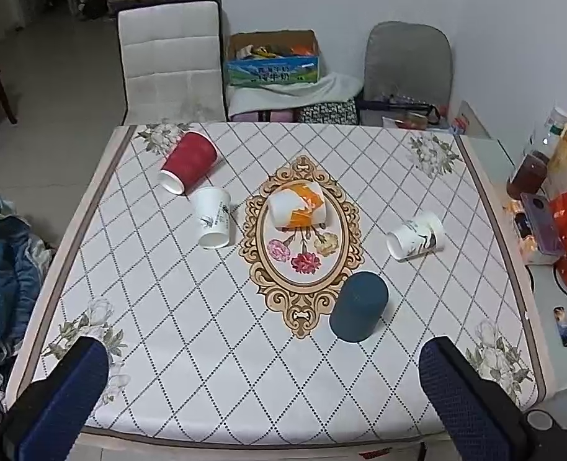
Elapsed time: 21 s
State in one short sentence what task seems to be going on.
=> The gripper seems to be about to pick up or arrange cups on a table.
Am I right that the point at <17, 344> is closer to the camera than the table located at <160, 340>, or not? Answer yes or no.
=> no
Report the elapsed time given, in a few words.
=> 21 seconds
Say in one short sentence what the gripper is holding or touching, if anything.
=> The gripper is not holding or touching anything.
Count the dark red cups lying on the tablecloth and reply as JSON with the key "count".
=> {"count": 1}
